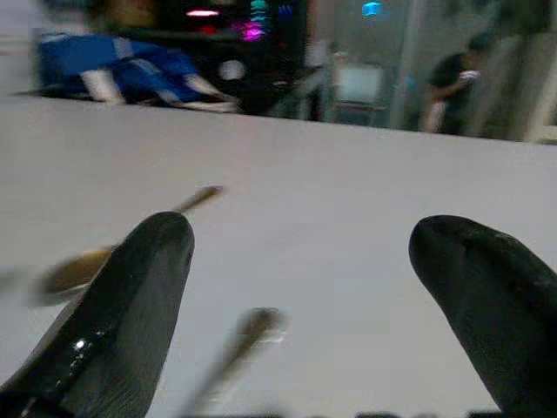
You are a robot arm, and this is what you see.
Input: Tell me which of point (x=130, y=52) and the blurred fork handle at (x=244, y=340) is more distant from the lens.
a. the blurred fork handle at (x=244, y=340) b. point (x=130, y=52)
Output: b
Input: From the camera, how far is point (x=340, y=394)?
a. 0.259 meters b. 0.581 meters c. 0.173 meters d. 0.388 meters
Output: c
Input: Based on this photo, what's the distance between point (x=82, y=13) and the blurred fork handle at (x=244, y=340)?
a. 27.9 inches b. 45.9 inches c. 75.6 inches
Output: b
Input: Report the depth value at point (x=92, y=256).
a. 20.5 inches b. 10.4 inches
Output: b
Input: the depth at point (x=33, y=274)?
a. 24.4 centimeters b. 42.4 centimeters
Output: a
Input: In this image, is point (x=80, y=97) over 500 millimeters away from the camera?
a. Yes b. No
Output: a
